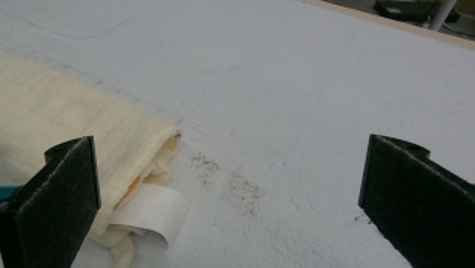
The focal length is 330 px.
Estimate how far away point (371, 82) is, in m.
0.280
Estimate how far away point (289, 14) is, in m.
0.368
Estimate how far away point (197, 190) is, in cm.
19.2
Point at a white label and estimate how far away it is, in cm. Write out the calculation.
Pixel: (150, 212)
Edge pixels: (128, 201), (183, 221)
Size in pixels = √((183 - 128)² + (221 - 201)²) = 59 px
Actual size ≈ 3.1 cm
Depth = focal length × actual size / size in pixels = 330 × 3.1 / 59 = 17.3 cm
